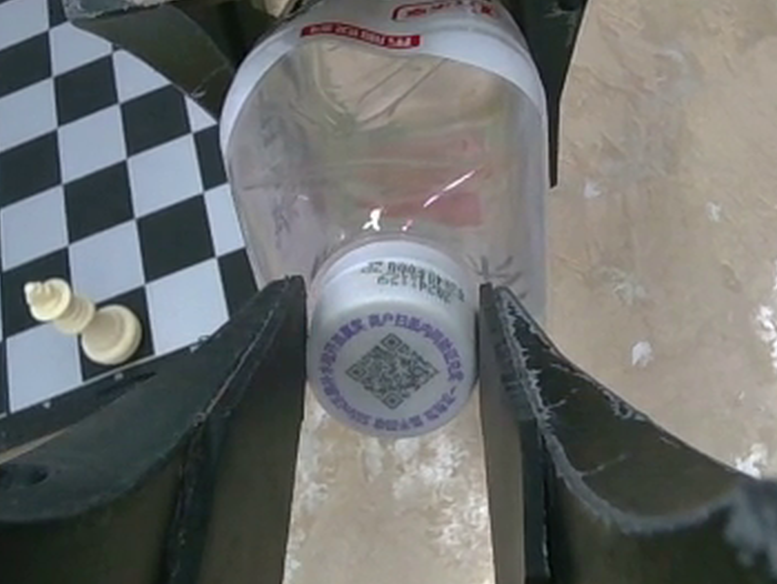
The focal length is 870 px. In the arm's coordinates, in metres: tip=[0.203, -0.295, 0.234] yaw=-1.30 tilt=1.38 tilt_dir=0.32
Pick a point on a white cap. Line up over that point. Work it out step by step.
White cap: at (391, 347)
Spot straight below the gripper: (390, 309)
Offset right in the image ≈ 0.002 m
Offset up in the image ≈ -0.008 m
Image right, in the arm's axes = (cos(yaw), sin(yaw)) = (cos(-1.30), sin(-1.30)) = (0.267, -0.964)
Image up, in the arm's axes = (-sin(yaw), cos(yaw)) = (0.964, 0.267)
Move = offset right × image right + offset up × image up = 0.002 × (0.267, -0.964) + (-0.008) × (0.964, 0.267) = (-0.007, -0.004) m
Goal = tip + move = (0.203, -0.295) + (-0.007, -0.004) = (0.196, -0.299) m
Distance to move = √((-0.007)² + (-0.004)²) = 0.008 m
Lined up already (within 0.02 m)? 0.008 < 0.02, so yes
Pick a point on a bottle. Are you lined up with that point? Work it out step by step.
Bottle: at (387, 116)
Spot straight below the gripper: (390, 309)
Offset right in the image ≈ -0.004 m
Offset up in the image ≈ 0.046 m
Image right, in the arm's axes = (cos(yaw), sin(yaw)) = (cos(-1.30), sin(-1.30)) = (0.267, -0.964)
Image up, in the arm's axes = (-sin(yaw), cos(yaw)) = (0.964, 0.267)
Move = offset right × image right + offset up × image up = -0.004 × (0.267, -0.964) + 0.046 × (0.964, 0.267) = (0.043, 0.016) m
Goal = tip + move = (0.203, -0.295) + (0.043, 0.016) = (0.246, -0.279) m
Distance to move = √(0.043² + 0.016²) = 0.046 m
Lined up (within 0.02 m)? 0.046 ≥ 0.02, so no
